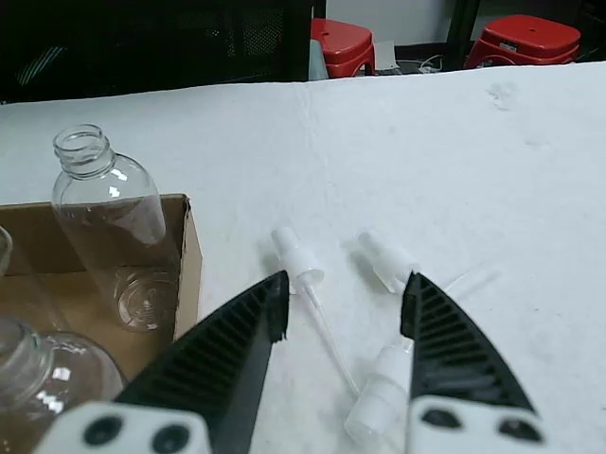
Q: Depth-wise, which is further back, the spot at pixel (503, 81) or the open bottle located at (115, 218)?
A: spot at pixel (503, 81)
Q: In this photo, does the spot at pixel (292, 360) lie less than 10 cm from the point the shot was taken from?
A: Nope.
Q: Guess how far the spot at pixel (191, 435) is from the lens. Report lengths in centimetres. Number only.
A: 7.2
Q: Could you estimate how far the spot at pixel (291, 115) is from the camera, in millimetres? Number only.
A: 411
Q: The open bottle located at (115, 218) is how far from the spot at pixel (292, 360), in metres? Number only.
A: 0.113
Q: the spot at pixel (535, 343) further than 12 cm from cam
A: Yep.
